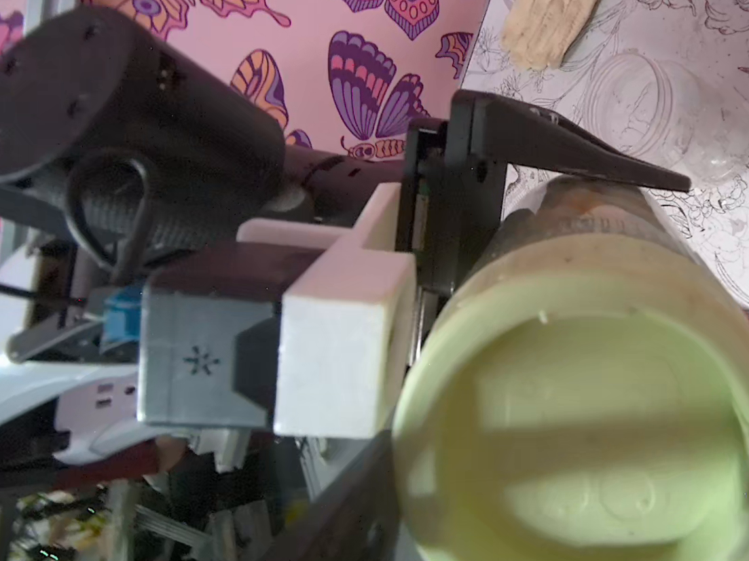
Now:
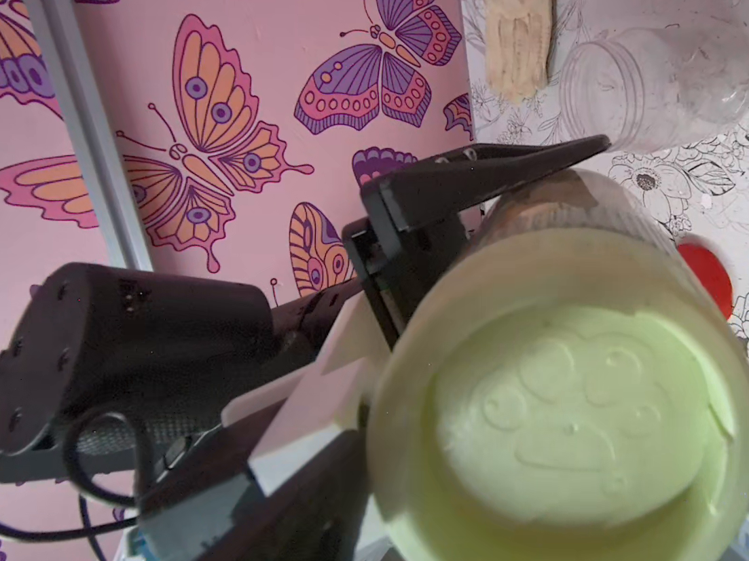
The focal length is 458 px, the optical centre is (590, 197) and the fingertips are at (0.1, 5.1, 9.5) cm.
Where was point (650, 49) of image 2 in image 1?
[683, 90]
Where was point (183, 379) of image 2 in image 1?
[175, 180]
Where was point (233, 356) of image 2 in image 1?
[234, 180]
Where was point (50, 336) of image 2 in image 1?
[65, 73]
